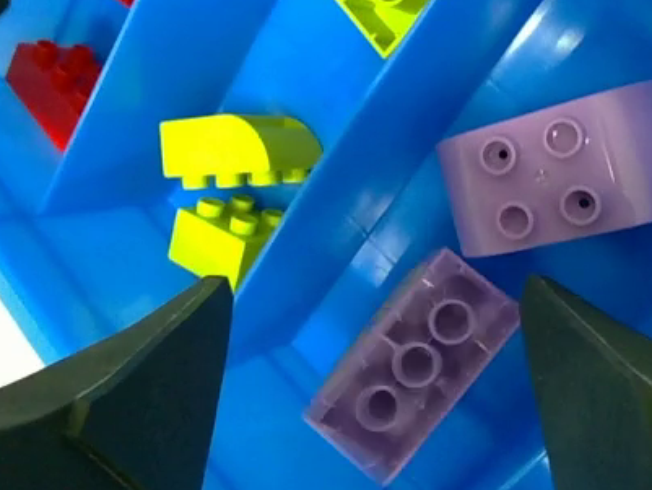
wondering how long the purple brick at column 446, row 321 is
2.4 inches.
If I'm looking through this camera, how far away is the purple brick at column 446, row 321?
6.8 inches.
need width of the purple brick at column 446, row 321
1.2 inches.
